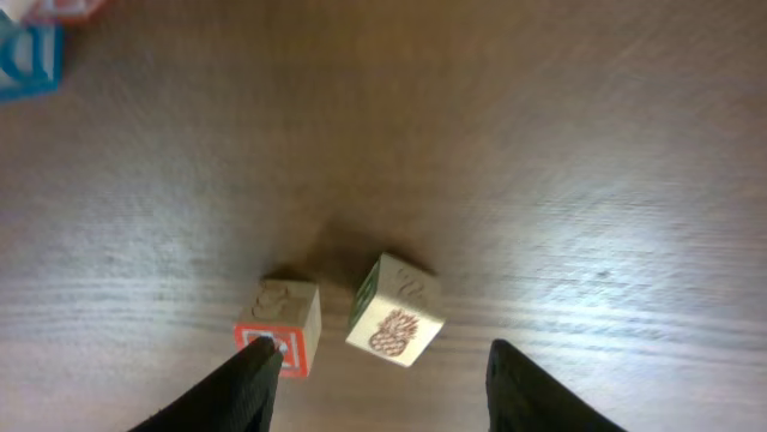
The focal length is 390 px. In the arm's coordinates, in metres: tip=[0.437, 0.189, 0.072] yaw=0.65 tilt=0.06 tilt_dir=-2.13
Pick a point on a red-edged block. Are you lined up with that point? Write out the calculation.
Red-edged block: pixel (281, 317)
Where the gripper would land: (391, 217)
Offset right in the picture ≈ -0.045 m
Offset up in the picture ≈ -0.038 m
Picture right, in the arm's axes = (cos(yaw), sin(yaw)) = (cos(0.65), sin(0.65)) = (0.796, 0.605)
Picture up, in the arm's axes = (-sin(yaw), cos(yaw)) = (-0.605, 0.796)
Move = offset right · picture right + offset up · picture up = -0.045 · (0.796, 0.605) + (-0.038) · (-0.605, 0.796) = (-0.013, -0.057) m
Target = tip + move = (0.437, 0.189) + (-0.013, -0.057) = (0.424, 0.132) m
Distance to move = √((-0.013)² + (-0.057)²) = 0.058 m
Lined up (within 0.02 m)? 0.058 ≥ 0.02, so no
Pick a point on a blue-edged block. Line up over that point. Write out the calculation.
Blue-edged block: pixel (30, 43)
Where the gripper would land: (391, 217)
Offset right in the picture ≈ -0.120 m
Offset up in the picture ≈ 0.067 m
Picture right, in the arm's axes = (cos(yaw), sin(yaw)) = (cos(0.65), sin(0.65)) = (0.796, 0.605)
Picture up, in the arm's axes = (-sin(yaw), cos(yaw)) = (-0.605, 0.796)
Move = offset right · picture right + offset up · picture up = -0.120 · (0.796, 0.605) + 0.067 · (-0.605, 0.796) = (-0.136, -0.019) m
Target = tip + move = (0.437, 0.189) + (-0.136, -0.019) = (0.301, 0.170) m
Distance to move = √((-0.136)² + (-0.019)²) = 0.137 m
Already lined up (within 0.02 m)? 0.137 ≥ 0.02, so no
